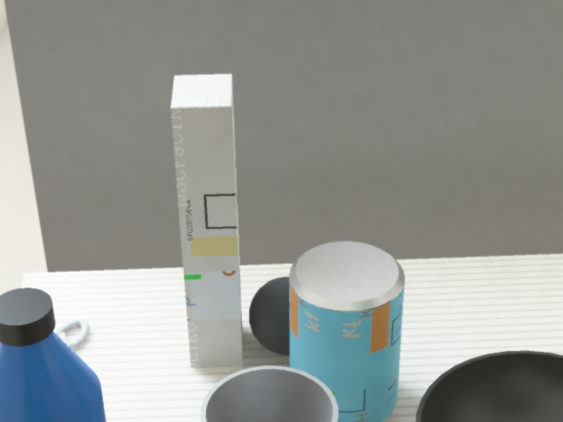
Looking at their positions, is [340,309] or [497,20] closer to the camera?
[340,309]

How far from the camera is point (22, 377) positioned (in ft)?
1.726

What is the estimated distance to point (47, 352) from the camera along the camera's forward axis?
530mm

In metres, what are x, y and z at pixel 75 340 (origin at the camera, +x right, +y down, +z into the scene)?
(-0.152, 0.096, 0.798)

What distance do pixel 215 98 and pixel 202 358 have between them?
0.665ft

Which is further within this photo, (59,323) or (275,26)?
(275,26)

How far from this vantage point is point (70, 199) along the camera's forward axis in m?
0.994

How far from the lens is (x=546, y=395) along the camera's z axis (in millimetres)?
717

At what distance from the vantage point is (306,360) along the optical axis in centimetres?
69.8

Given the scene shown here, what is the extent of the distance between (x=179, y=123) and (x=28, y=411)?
0.217m

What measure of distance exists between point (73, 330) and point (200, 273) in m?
0.140

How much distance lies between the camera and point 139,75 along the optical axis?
93.0 cm

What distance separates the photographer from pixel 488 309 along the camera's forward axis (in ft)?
2.730

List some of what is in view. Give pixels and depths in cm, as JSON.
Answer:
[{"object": "box", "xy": [208, 217], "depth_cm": 71.0}]

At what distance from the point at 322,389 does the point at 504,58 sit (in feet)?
1.370

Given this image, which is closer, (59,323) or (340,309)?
(340,309)

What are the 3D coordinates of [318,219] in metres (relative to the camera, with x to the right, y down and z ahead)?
(0.034, 0.008, 1.018)

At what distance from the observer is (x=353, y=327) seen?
66.9 centimetres
